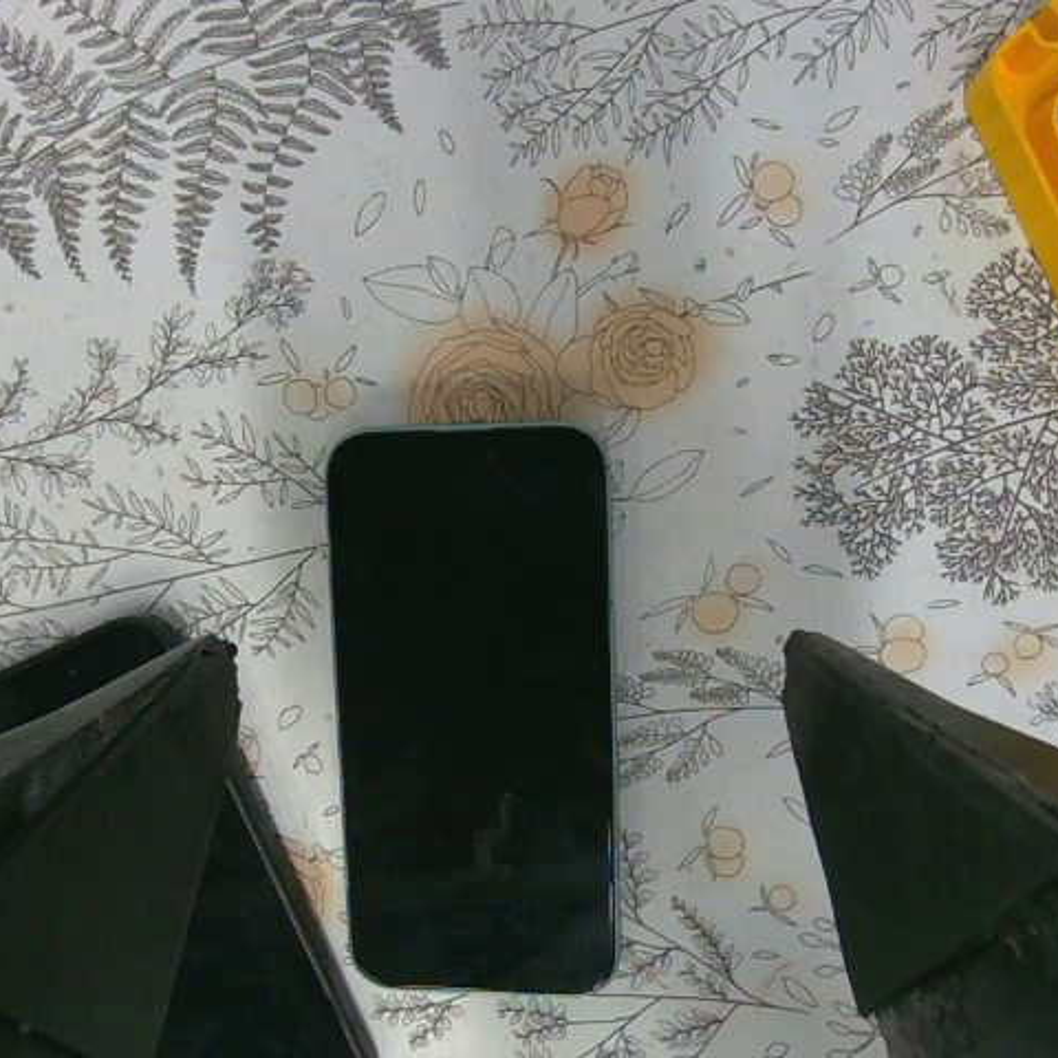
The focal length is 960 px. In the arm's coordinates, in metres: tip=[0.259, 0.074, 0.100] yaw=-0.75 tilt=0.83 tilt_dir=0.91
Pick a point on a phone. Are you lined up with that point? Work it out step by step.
Phone: pixel (468, 508)
Going straight down, the gripper lands at: (548, 596)
Error right in the picture ~ -0.019 m
Error up in the picture ~ 0.022 m
Picture right, in the arm's axes = (cos(yaw), sin(yaw)) = (cos(-0.75), sin(-0.75)) = (0.732, -0.682)
Picture up, in the arm's axes = (-sin(yaw), cos(yaw)) = (0.682, 0.732)
Move = error right * picture right + error up * picture up = -0.019 * (0.732, -0.682) + 0.022 * (0.682, 0.732) = (0.001, 0.029) m
Goal = tip + move = (0.259, 0.074) + (0.001, 0.029) = (0.260, 0.103) m
Distance to move = sqrt(0.001**2 + 0.029**2) = 0.029 m
Lined up (within 0.02 m)? 0.029 >= 0.02, so no
